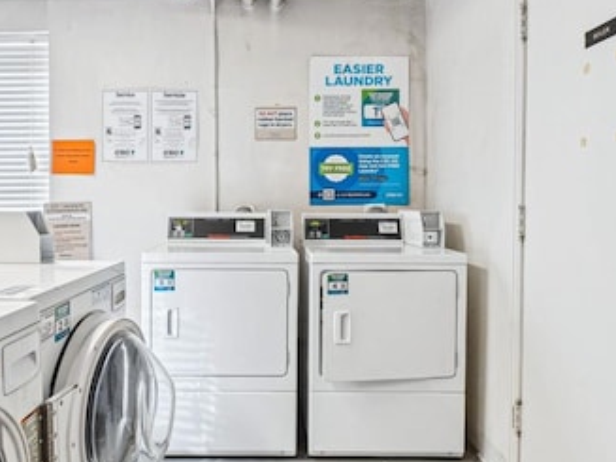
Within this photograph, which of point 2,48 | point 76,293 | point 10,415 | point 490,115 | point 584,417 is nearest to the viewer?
point 10,415

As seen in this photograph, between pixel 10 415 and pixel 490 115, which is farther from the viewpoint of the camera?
pixel 490 115

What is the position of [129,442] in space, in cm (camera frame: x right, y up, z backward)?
(-59, -68, -158)

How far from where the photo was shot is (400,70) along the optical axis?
2974 millimetres

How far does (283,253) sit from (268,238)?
274 mm

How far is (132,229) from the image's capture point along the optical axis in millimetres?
2916

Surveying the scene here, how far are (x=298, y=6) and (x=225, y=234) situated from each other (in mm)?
1454

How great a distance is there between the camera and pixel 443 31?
2717mm

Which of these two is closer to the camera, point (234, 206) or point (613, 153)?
point (613, 153)

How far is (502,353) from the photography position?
214 centimetres

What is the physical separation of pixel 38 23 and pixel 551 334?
10.3 ft

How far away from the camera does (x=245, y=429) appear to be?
2255 mm

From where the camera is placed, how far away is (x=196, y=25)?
2.86 m

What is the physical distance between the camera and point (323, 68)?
2.93 meters

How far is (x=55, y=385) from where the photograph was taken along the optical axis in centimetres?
121

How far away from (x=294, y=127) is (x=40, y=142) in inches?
62.3

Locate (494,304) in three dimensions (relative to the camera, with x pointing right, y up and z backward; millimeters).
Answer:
(775, -307, -2212)

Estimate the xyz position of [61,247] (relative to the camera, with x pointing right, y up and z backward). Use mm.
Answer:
(-1496, -99, -2840)

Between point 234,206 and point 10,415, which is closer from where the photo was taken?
point 10,415

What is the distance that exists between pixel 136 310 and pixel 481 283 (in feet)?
6.40

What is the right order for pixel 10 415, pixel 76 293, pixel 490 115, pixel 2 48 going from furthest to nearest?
pixel 2 48
pixel 490 115
pixel 76 293
pixel 10 415

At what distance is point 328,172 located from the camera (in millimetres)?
2969

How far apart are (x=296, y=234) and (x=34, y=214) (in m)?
1.59
